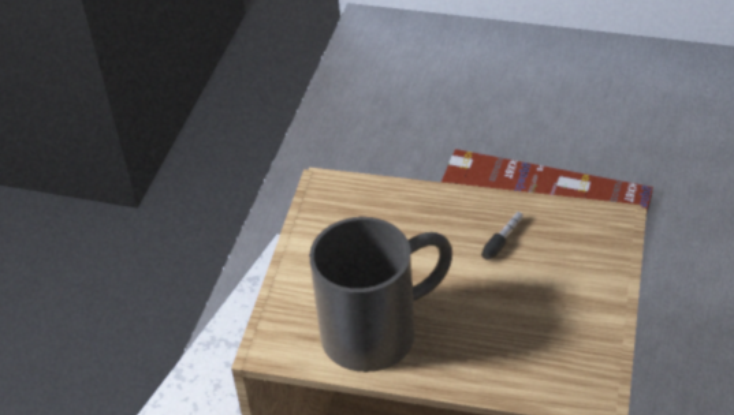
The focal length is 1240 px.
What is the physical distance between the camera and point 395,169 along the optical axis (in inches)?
55.19

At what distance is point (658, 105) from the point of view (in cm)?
145.0

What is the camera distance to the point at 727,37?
4.954ft

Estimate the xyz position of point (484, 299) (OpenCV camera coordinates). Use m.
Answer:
(0.084, 0.066, 0.898)

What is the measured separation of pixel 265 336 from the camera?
0.886 metres

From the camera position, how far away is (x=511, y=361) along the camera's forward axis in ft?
2.817

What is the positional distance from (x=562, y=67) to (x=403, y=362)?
2.405 feet

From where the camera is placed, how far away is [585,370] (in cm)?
85.0

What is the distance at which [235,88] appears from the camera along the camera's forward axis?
2863 millimetres

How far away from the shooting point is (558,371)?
0.850 metres

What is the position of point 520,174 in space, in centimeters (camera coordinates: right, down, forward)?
(16.7, -3.7, 136.7)

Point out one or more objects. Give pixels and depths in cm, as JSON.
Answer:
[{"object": "plug", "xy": [500, 238], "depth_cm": 92.3}, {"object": "mug", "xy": [373, 313], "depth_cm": 81.4}]
